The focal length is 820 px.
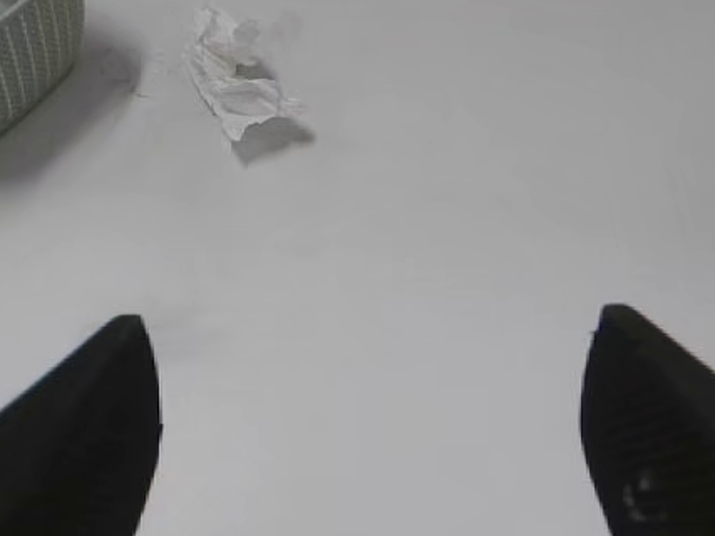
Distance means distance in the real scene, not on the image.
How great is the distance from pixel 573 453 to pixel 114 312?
219 millimetres

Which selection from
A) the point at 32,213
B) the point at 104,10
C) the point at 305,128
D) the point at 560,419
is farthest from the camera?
the point at 104,10

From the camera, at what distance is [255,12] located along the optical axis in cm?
52.2

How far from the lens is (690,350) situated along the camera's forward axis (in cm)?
39.4

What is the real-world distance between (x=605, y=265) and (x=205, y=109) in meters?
0.238

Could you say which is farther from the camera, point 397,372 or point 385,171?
point 385,171

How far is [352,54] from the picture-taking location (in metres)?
0.503

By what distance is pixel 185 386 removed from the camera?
14.73 inches

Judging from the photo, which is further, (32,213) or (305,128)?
(305,128)

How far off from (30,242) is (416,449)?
8.47 inches

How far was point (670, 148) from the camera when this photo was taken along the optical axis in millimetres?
469

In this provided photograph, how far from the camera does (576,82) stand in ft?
1.630

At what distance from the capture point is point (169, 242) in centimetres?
41.7

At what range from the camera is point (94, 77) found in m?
0.482

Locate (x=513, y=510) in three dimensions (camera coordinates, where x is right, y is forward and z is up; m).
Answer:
(0.065, 0.348, -0.100)

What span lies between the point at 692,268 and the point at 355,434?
7.72 inches

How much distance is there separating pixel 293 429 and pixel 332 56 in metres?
0.244

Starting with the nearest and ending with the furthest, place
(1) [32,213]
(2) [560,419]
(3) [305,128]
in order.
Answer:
(2) [560,419] → (1) [32,213] → (3) [305,128]

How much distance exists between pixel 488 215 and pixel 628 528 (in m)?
0.335

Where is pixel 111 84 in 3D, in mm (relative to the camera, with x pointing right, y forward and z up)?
(-143, 479, 107)

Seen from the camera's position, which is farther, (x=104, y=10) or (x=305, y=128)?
(x=104, y=10)

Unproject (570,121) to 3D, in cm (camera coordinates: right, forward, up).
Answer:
(12.6, 47.8, 8.7)

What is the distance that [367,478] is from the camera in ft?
1.159
